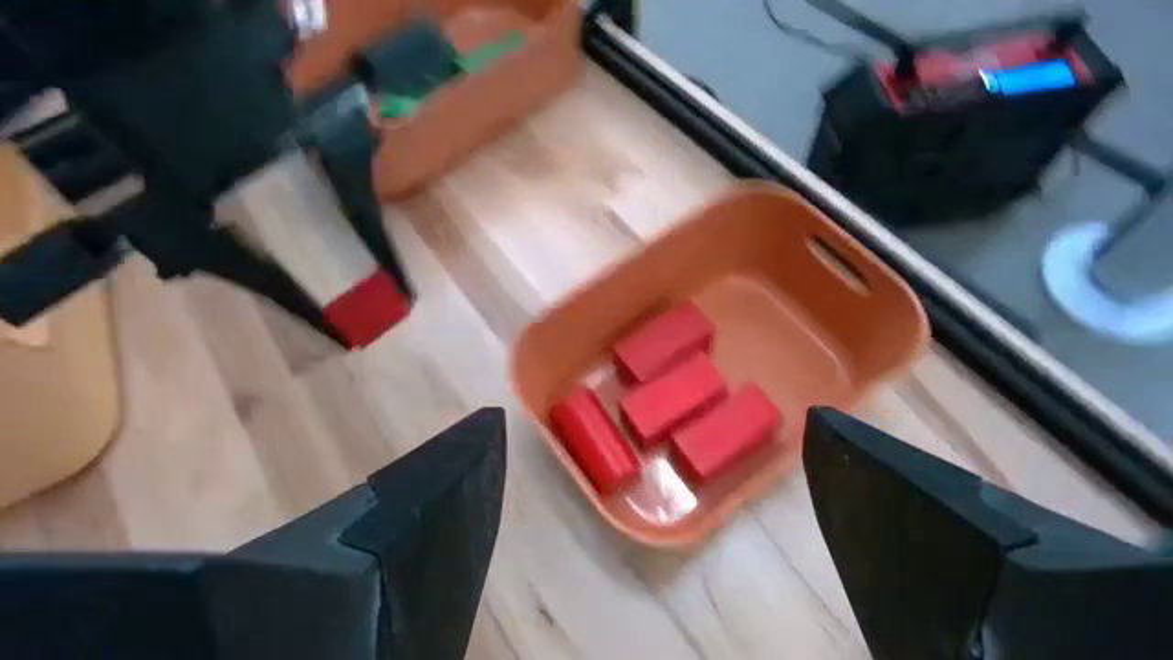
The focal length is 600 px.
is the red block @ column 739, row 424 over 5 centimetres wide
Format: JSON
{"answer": false}

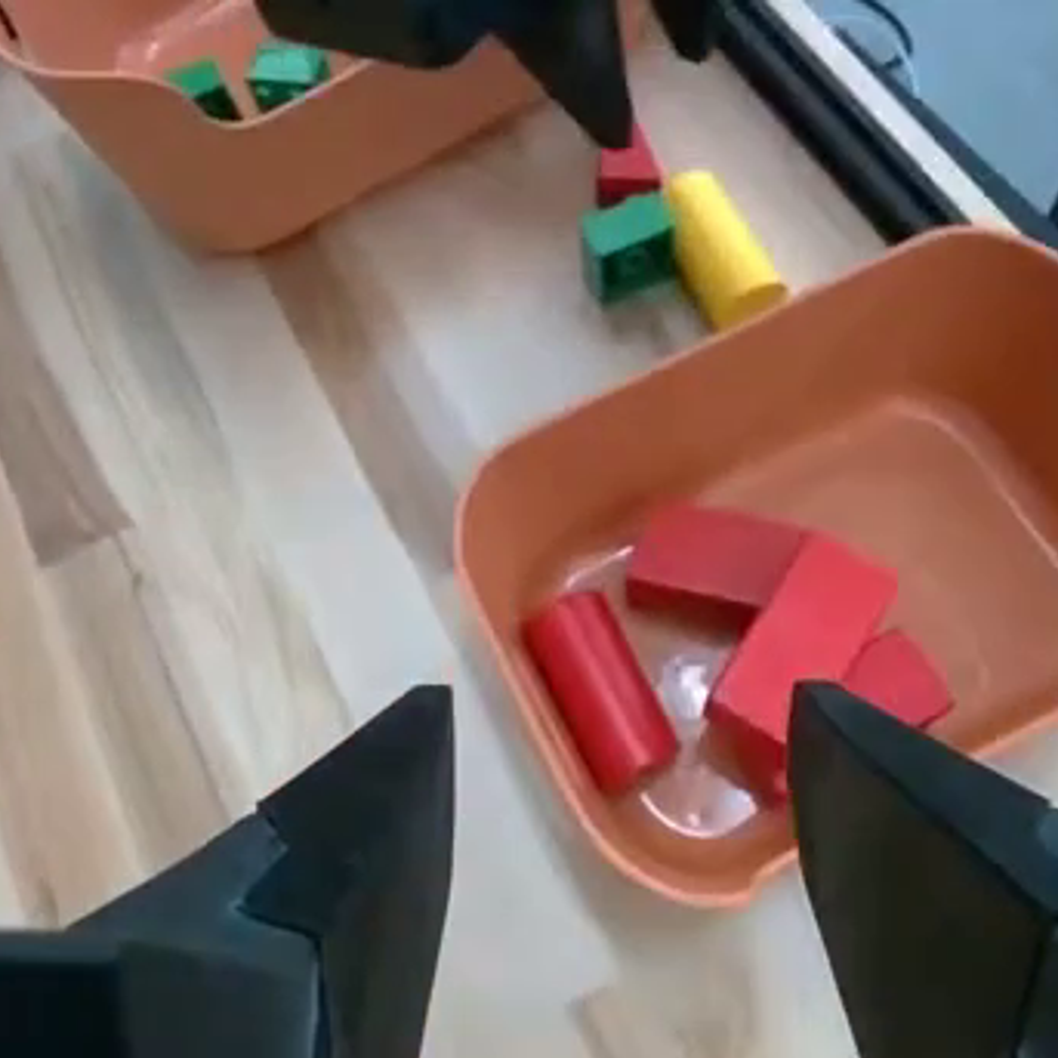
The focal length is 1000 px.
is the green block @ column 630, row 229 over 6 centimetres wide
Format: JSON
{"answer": false}

